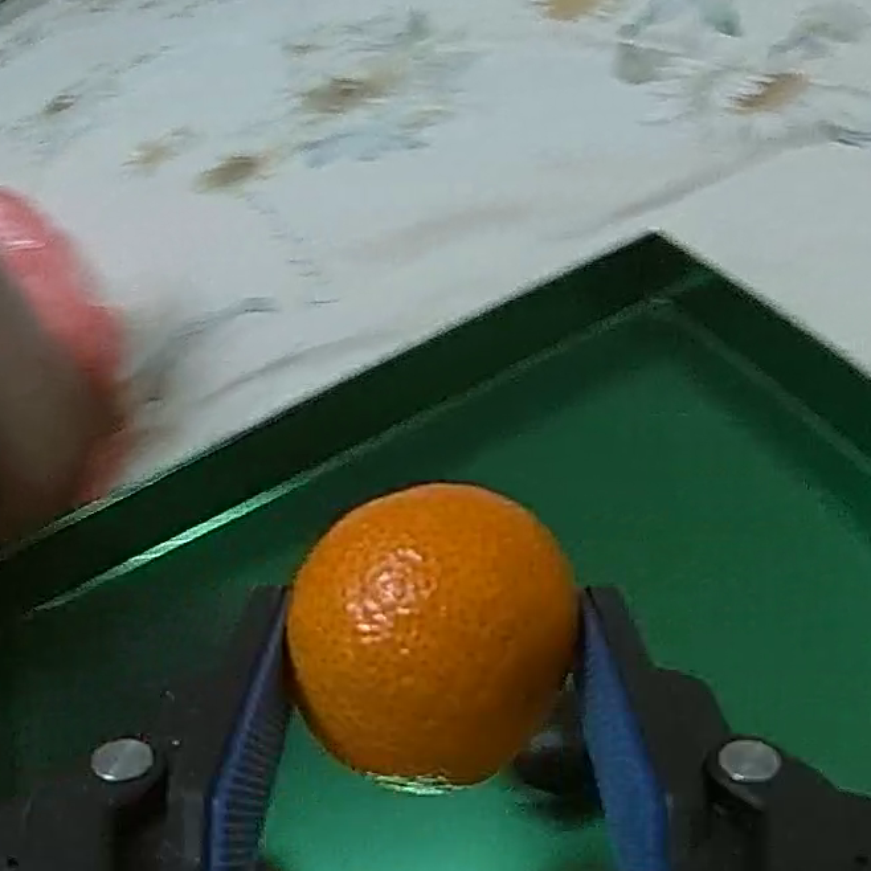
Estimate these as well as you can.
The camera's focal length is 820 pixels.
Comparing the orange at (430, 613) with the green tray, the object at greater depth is the green tray.
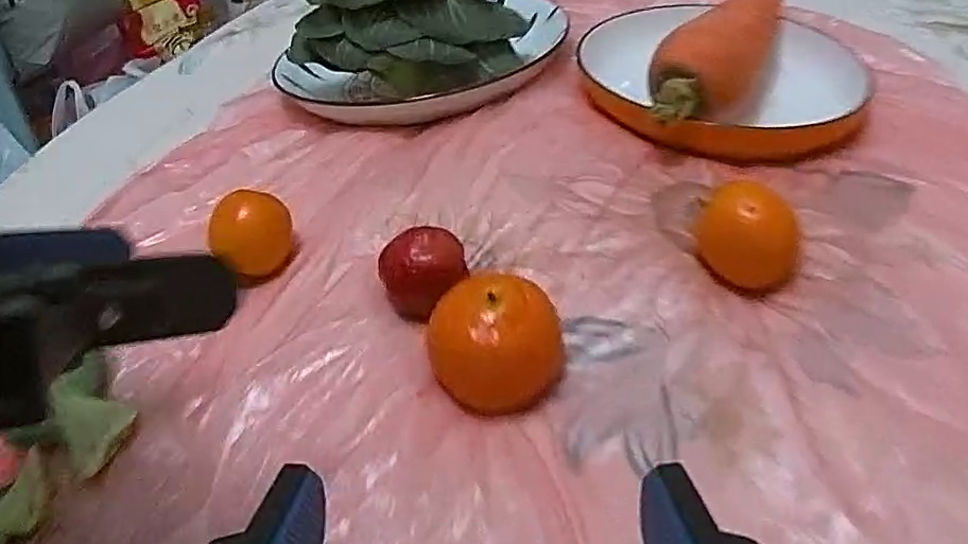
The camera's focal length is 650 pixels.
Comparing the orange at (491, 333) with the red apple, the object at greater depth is the red apple.
